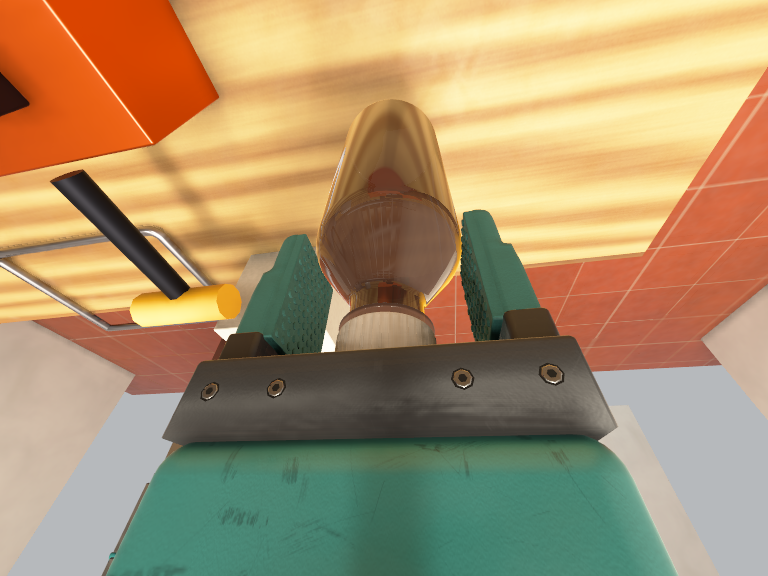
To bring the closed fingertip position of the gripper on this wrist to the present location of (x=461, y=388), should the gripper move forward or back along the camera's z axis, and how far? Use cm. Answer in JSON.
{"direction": "back", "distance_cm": 7.1}

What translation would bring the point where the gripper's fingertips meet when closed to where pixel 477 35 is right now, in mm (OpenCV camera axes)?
(67, -172, 78)

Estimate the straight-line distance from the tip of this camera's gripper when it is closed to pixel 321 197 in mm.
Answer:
213

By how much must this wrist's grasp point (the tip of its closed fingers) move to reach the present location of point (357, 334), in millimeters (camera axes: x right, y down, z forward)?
(-10, 28, -47)

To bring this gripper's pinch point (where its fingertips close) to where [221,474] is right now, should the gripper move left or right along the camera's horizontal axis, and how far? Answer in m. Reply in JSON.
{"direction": "left", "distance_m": 0.034}

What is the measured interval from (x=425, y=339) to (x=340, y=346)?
26 mm

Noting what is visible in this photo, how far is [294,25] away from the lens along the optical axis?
20.7 centimetres

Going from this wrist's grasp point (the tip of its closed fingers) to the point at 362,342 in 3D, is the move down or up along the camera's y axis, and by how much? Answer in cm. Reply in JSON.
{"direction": "down", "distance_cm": 3.0}

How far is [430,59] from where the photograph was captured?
0.220m

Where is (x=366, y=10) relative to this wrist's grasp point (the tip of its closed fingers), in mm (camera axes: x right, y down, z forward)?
(-15, -182, 70)

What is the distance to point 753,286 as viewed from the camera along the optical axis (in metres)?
1.454

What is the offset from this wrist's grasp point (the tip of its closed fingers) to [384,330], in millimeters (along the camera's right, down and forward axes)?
(-2, 27, -48)

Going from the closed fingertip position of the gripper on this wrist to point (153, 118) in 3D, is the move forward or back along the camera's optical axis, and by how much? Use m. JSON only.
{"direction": "forward", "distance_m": 0.047}

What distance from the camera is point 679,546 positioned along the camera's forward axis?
6.781 ft

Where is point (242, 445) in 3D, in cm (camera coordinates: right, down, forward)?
(-3.1, 3.4, 6.1)

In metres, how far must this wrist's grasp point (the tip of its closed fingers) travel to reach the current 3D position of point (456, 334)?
1.827

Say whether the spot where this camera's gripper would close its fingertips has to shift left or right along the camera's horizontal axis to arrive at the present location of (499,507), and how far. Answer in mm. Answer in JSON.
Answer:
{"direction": "right", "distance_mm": 16}

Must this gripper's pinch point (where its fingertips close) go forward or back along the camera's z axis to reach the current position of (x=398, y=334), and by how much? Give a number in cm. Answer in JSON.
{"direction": "back", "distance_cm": 5.0}
